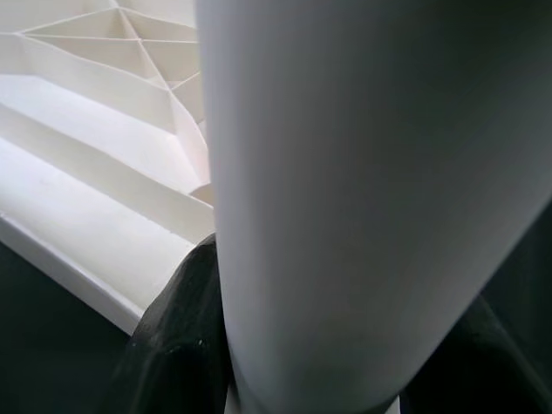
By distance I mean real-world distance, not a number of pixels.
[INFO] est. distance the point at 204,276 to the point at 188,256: 0.7 cm
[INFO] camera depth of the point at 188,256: 7.0 cm
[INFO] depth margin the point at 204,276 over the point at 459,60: 2.5 cm
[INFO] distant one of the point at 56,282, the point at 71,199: the point at 71,199
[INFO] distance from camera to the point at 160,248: 18.2 cm
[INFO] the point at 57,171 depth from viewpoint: 21.2 cm
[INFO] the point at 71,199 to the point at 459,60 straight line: 21.2 cm
